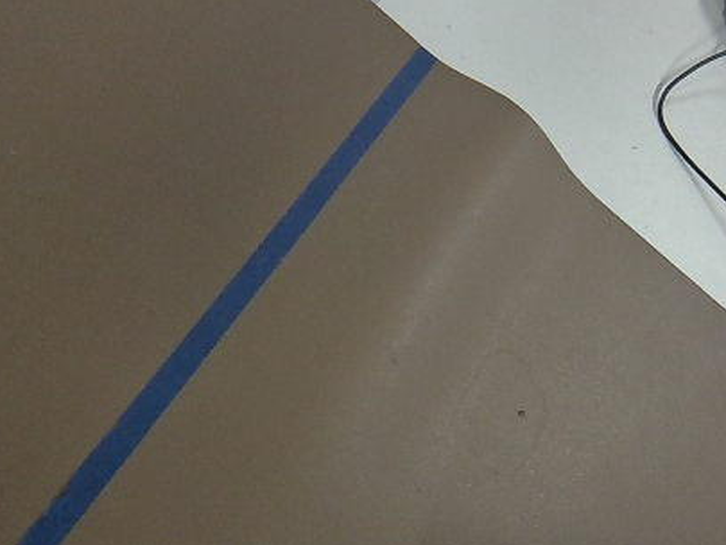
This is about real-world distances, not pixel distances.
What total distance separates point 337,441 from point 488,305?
89mm

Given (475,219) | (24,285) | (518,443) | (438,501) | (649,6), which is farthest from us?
(649,6)

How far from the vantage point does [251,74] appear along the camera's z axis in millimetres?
340

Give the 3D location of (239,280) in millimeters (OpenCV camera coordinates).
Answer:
(-45, 3, 310)

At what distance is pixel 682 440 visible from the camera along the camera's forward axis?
0.364m

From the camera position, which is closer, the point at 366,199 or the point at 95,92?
the point at 95,92

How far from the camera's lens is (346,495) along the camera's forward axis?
0.981ft

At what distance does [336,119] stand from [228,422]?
13.3 cm

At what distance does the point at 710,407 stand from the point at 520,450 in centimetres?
10.8

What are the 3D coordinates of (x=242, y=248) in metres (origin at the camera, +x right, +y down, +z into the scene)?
(-0.044, -0.009, 0.315)

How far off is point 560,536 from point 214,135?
0.208 m

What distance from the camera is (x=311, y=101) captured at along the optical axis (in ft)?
1.137

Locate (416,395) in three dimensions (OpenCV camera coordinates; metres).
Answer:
(0.021, 0.048, 0.322)

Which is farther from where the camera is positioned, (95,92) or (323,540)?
(95,92)

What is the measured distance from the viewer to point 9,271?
0.283m

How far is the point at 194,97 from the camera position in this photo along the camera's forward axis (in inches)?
12.89

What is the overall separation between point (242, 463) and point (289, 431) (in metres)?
0.020

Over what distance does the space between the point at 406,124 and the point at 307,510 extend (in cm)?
16.6

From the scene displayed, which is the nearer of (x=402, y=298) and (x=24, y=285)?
(x=24, y=285)

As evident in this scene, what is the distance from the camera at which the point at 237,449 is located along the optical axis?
0.952 ft

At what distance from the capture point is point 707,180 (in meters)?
0.578

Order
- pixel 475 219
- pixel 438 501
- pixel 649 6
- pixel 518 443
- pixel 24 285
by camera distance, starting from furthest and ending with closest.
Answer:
pixel 649 6 → pixel 475 219 → pixel 518 443 → pixel 438 501 → pixel 24 285

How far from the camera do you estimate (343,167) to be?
342mm
